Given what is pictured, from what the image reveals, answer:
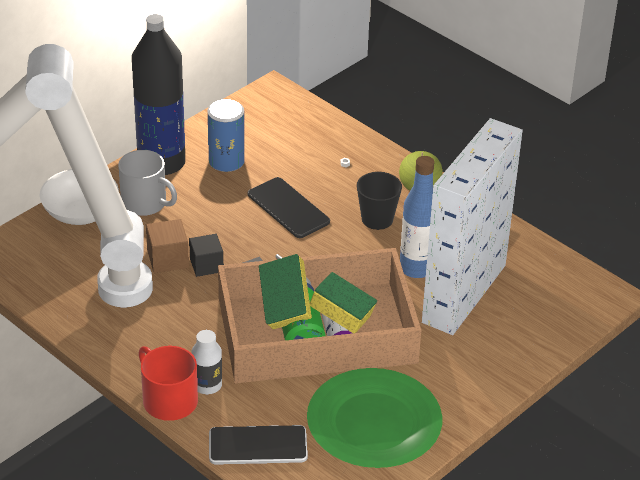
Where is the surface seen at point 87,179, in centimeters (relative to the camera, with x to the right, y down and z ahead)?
(-36.5, -9.5, 271.4)

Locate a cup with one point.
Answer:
[378, 199]

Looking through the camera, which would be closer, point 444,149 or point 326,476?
point 326,476

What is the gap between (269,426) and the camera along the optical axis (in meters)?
2.67

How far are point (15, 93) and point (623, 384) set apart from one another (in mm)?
1665

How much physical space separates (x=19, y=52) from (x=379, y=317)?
30.46 inches

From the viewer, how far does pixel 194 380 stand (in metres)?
2.67

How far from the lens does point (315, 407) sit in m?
2.70

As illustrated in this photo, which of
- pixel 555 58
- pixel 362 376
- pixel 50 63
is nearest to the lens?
pixel 50 63

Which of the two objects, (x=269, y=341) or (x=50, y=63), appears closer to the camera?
(x=50, y=63)

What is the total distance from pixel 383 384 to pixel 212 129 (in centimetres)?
62.7

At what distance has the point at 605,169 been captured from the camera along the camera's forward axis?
4280 millimetres

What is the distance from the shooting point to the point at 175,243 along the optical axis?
9.554ft

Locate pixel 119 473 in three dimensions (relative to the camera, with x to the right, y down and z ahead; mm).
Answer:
(-406, 473, 3502)

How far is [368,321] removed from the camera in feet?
9.39

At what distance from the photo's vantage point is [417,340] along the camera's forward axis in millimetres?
2762

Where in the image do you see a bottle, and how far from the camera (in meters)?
(208,362), 2.688 meters

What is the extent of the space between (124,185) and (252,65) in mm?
1291

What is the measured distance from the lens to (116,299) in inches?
112.76
